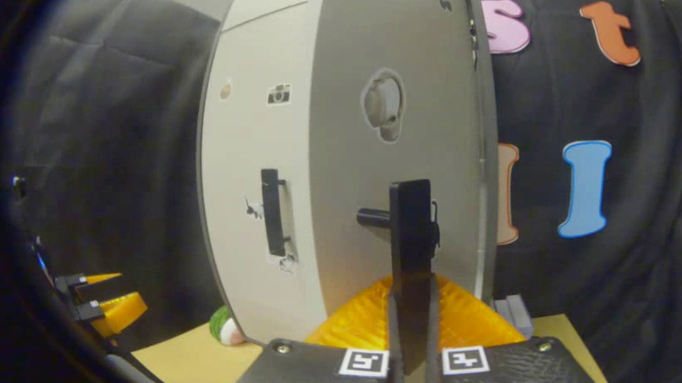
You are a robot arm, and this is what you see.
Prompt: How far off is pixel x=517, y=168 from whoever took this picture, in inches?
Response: ~22.2 in

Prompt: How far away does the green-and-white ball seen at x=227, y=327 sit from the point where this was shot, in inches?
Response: ~24.9 in

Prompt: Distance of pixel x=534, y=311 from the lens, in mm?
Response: ~602 mm

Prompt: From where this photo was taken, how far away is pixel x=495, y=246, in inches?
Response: ~11.4 in

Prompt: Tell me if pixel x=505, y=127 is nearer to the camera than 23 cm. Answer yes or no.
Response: No

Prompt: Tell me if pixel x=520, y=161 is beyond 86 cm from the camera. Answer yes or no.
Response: No

